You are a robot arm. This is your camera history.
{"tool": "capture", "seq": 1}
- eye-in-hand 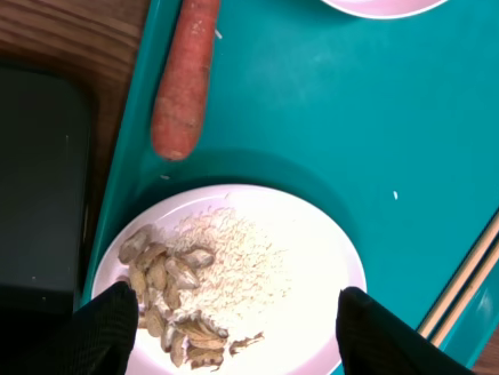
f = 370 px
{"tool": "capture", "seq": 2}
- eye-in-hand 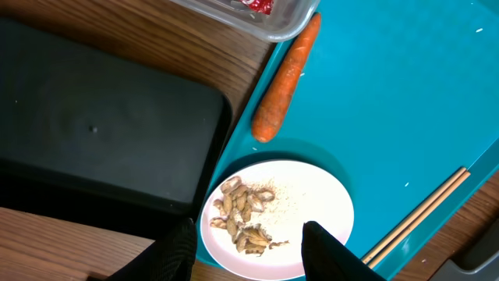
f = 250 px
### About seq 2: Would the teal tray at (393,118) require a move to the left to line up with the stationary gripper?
Yep.

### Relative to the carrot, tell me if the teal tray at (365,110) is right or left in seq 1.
Right.

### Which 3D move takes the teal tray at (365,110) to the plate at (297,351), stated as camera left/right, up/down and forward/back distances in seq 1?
3.6 cm left; 17.7 cm down; 4.7 cm forward.

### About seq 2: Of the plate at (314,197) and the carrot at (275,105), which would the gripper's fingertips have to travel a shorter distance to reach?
The carrot.

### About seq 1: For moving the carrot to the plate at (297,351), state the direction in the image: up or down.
Down.

